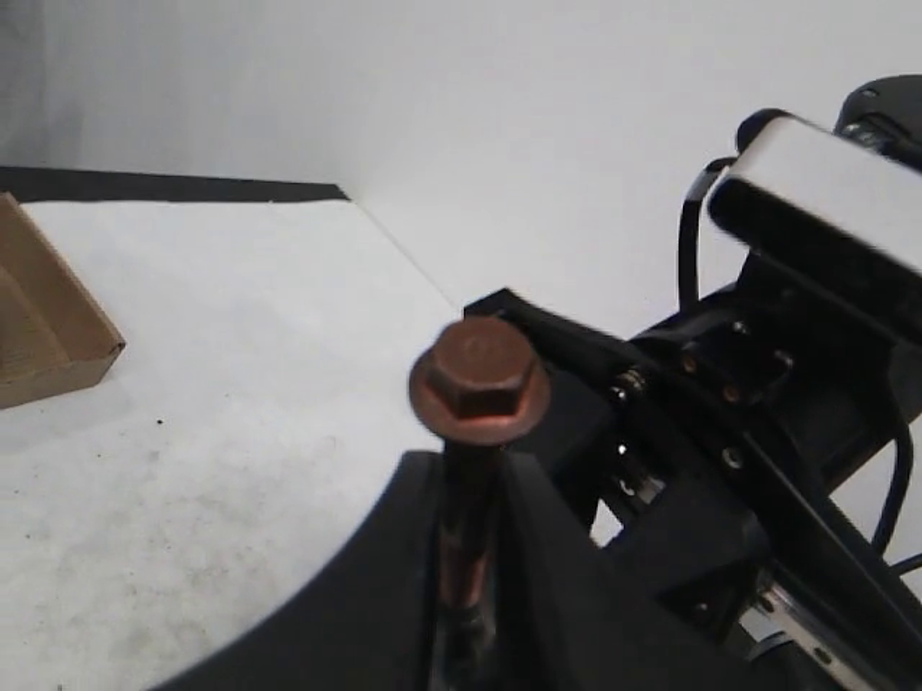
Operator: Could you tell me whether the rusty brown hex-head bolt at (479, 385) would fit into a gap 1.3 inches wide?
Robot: yes
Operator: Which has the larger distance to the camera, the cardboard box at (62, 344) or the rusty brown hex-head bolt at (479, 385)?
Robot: the cardboard box
